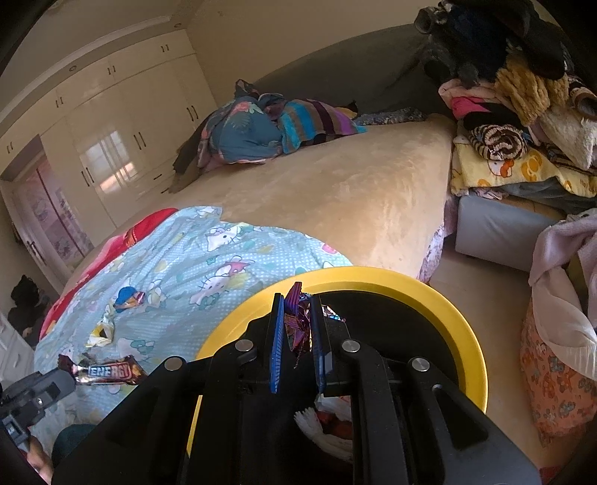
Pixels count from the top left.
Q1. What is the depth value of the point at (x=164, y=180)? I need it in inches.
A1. 100.5 inches

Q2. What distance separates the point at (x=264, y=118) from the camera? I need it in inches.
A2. 40.6 inches

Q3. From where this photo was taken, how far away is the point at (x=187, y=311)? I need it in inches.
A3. 12.9 inches

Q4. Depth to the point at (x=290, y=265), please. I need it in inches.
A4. 13.7 inches

